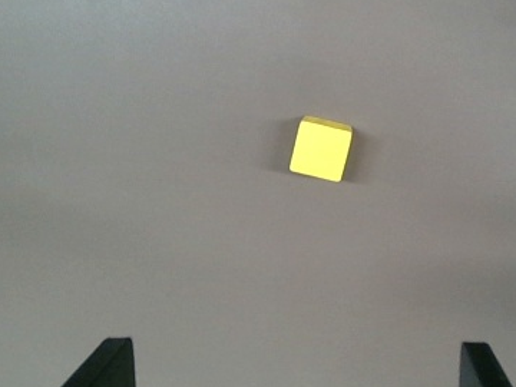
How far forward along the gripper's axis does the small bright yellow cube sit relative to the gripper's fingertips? 36.1cm.
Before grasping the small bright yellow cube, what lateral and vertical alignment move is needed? 0.1cm right and 3.0cm up.
